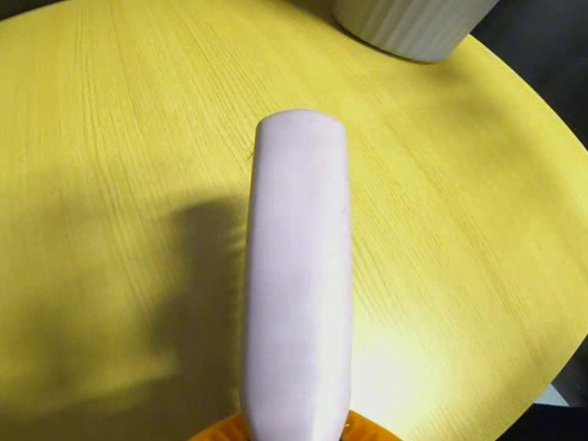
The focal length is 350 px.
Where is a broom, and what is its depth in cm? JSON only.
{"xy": [298, 288], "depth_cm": 10.3}
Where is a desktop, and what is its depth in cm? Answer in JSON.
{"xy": [49, 211], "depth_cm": 18.4}
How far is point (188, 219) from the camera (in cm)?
20.6
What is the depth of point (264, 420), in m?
0.093
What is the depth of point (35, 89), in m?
0.211
